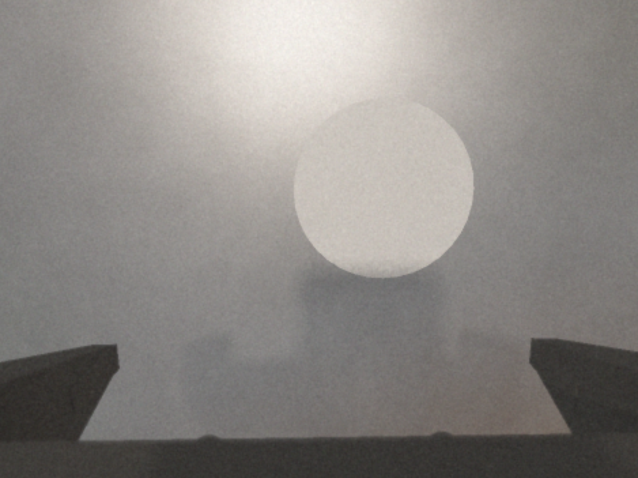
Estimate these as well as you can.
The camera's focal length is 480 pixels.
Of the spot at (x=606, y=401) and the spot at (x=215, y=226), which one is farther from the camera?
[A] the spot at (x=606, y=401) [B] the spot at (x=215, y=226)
[B] the spot at (x=215, y=226)
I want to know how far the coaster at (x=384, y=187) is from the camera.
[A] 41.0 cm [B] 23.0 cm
[B] 23.0 cm
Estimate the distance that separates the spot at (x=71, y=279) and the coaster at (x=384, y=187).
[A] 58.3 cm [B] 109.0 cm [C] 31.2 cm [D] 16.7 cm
[D] 16.7 cm
